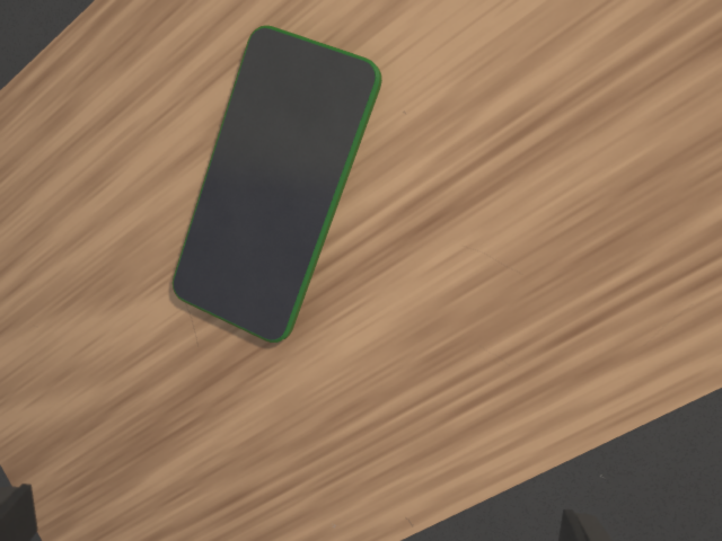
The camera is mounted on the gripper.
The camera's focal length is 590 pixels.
Q: So how far away from us is the phone in this picture?
(a) 31.4 cm (b) 332.5 cm (c) 69.0 cm (d) 151.5 cm
A: (a)
Q: Horizontal and vertical move so the jaws point at the phone?
(a) 4.1 cm left and 2.2 cm up (b) 4.1 cm right and 2.2 cm up (c) 4.1 cm left and 2.2 cm down (d) 4.1 cm right and 2.2 cm down
A: (a)
Q: At what distance from the camera does the spot at pixel (203,26) appear?
(a) 32.7 cm (b) 17.3 cm
A: (a)
Q: Quick sanity check: is the spot at pixel (200,262) closer than 43 cm to the end effector tips?
(a) No (b) Yes
A: (b)
Q: How far ahead, along the approach direction, is the spot at pixel (197,408) from the gripper fingers?
(a) 6.7 cm (b) 12.4 cm (c) 22.9 cm (d) 42.4 cm
A: (c)
Q: Before approaching the spot at pixel (203,26), how far must I move horizontally and vertically to be lined up?
(a) 8.3 cm right and 10.2 cm down (b) 8.3 cm right and 10.2 cm up (c) 8.3 cm left and 10.2 cm up (d) 8.3 cm left and 10.2 cm down
A: (c)
Q: Relative to the gripper, how far over to the left or right is the spot at pixel (197,408)?
(a) 9.2 cm left (b) 9.2 cm right
A: (a)
